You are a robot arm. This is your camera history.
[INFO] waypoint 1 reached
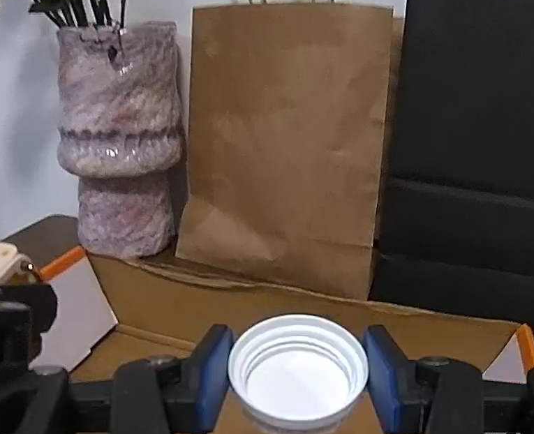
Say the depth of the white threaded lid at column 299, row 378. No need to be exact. 5 in.
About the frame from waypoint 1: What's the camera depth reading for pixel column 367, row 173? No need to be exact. 18 in.
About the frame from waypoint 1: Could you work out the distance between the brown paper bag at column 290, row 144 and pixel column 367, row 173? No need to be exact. 3 in.
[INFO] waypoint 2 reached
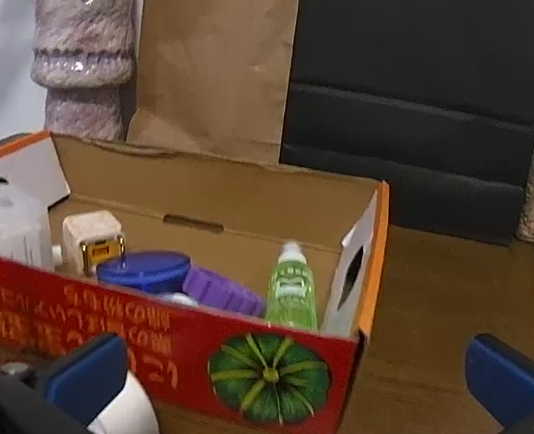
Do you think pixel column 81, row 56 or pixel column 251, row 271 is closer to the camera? Pixel column 251, row 271.
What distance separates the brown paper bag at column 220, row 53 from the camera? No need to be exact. 23 in.
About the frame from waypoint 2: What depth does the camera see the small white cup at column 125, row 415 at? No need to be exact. 8 in.
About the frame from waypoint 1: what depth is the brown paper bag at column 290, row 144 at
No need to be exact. 19 in.
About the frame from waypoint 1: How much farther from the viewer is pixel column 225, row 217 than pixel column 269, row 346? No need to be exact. 15 in.
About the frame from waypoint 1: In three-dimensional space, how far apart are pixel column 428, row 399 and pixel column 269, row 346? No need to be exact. 2 in.
